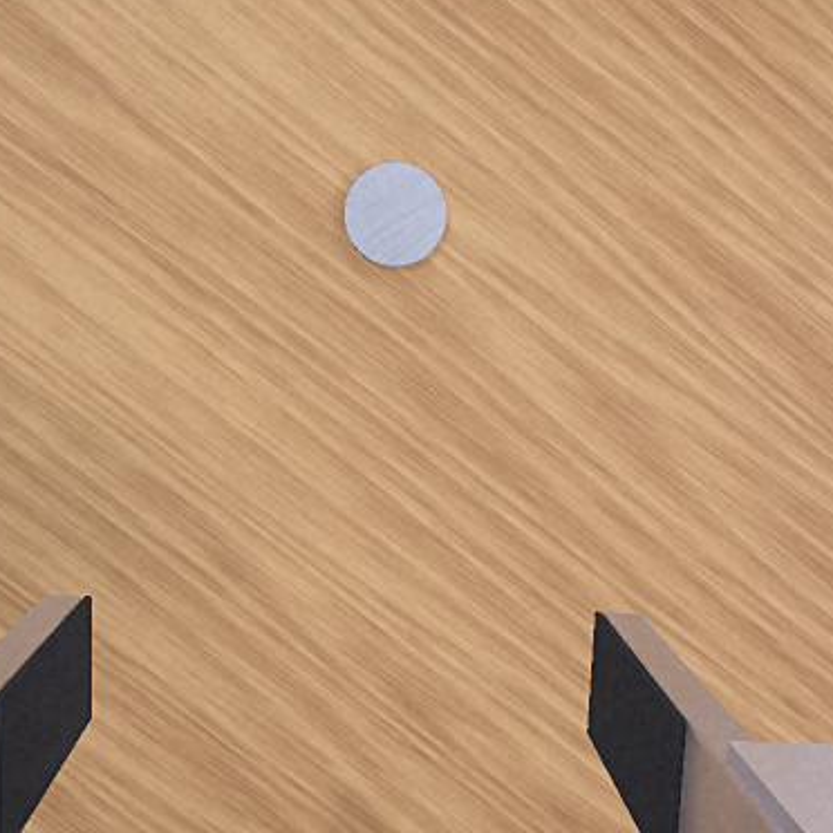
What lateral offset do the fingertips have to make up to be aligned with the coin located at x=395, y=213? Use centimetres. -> right by 1.1
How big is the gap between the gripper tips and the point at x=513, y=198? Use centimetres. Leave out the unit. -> 12.5
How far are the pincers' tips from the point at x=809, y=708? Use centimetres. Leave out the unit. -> 15.1
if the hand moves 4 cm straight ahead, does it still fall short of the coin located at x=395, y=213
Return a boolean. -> true
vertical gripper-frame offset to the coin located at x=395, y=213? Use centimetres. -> up by 7.4
